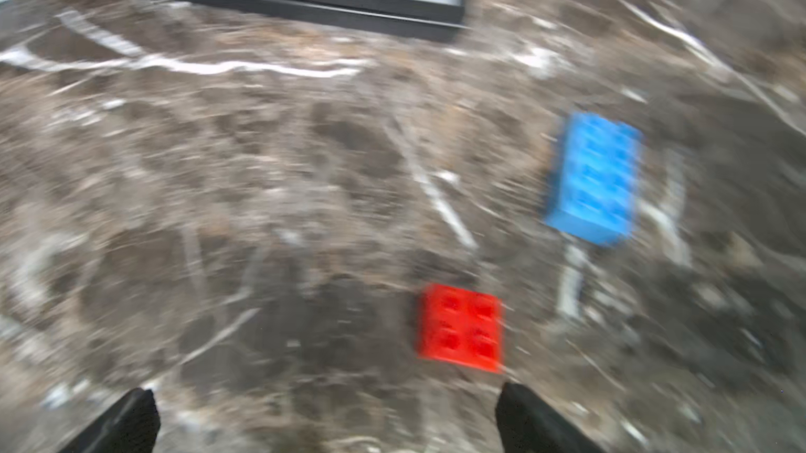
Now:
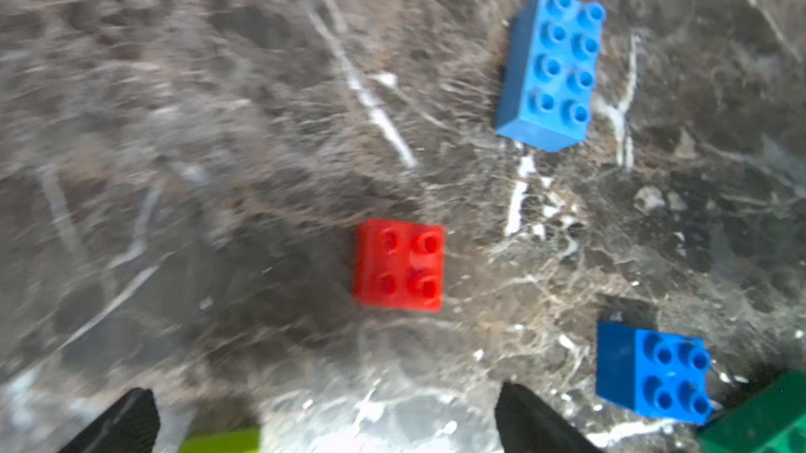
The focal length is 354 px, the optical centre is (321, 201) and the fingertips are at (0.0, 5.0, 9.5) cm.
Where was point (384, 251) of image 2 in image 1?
[445, 311]
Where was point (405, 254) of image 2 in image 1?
[464, 316]
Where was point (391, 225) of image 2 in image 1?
[451, 290]
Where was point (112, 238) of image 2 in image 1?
[228, 282]
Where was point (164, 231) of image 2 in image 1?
[266, 280]
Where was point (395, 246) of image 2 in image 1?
[455, 308]
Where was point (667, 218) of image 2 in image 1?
[733, 318]
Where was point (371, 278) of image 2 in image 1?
[433, 335]
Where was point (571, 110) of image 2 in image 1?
[610, 207]
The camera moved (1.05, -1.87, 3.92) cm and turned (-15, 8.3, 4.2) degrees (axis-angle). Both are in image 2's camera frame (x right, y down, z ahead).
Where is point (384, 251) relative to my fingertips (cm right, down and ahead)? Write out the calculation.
Match in image 1: (445, 311)
Lens distortion: small, but non-square pixels can throw off triangulation
Estimated depth ≈ 13.8 cm
Right of the camera ≈ 2.5 cm
Down from the camera ≈ 1.8 cm
From the fingertips = (right, down, depth) − fingertips = (2.5, 1.8, 13.8) − (0.0, 5.0, 9.5) = (2.5, -3.2, 4.3) cm
Between the fingers? no
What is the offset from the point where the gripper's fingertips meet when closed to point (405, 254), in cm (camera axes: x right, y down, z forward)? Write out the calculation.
Match in image 1: (464, 316)
Lens distortion: small, but non-square pixels can throw off triangulation
Estimated depth ≈ 14.0 cm
Right of the camera = (x − centre x) × depth / focal length = (405 − 321) × 14.0 / 354 = 3.3 cm
Down from the camera = (y − centre y) × depth / focal length = (254 − 201) × 14.0 / 354 = 2.1 cm
From the fingertips = (right, down, depth) − fingertips = (3.3, 2.1, 14.0) − (0.0, 5.0, 9.5) = (3.3, -2.9, 4.5) cm
Between the fingers? no
